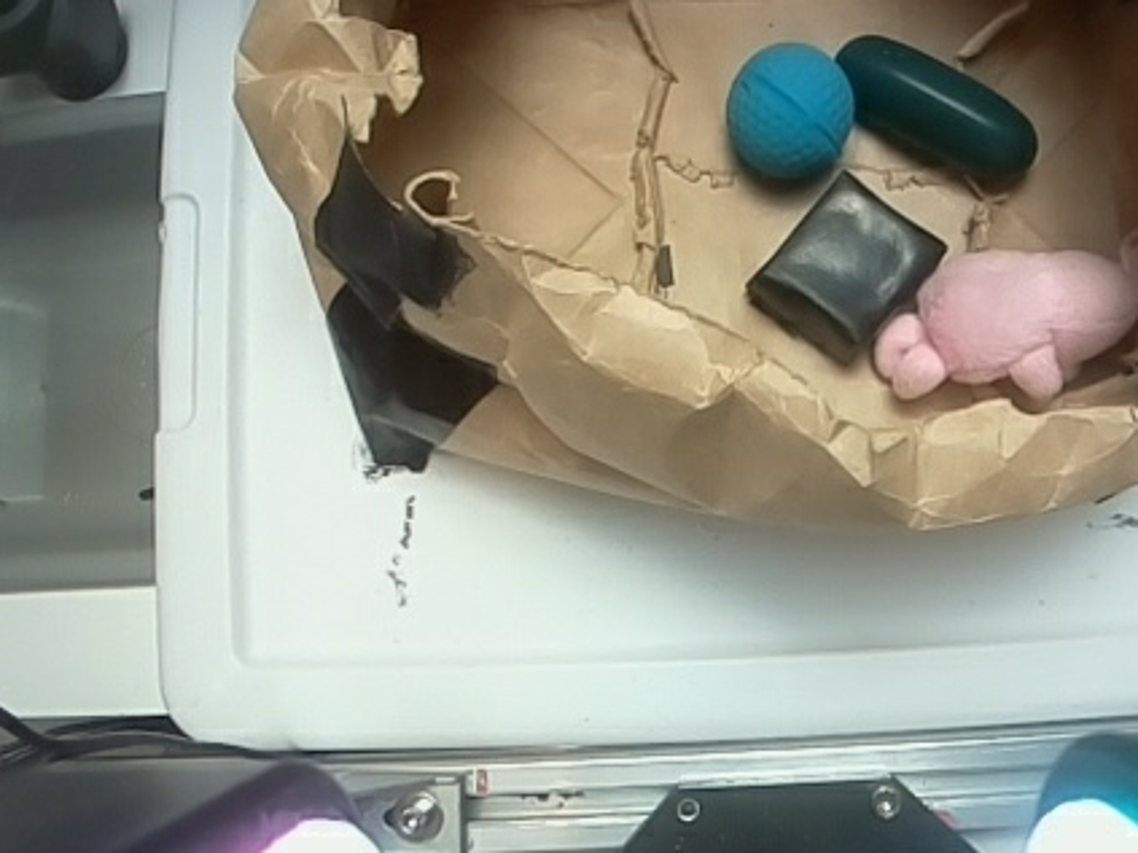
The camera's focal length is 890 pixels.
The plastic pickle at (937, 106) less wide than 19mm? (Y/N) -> N
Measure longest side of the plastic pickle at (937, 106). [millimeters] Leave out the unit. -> 70
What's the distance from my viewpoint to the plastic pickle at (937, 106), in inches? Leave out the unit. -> 11.1
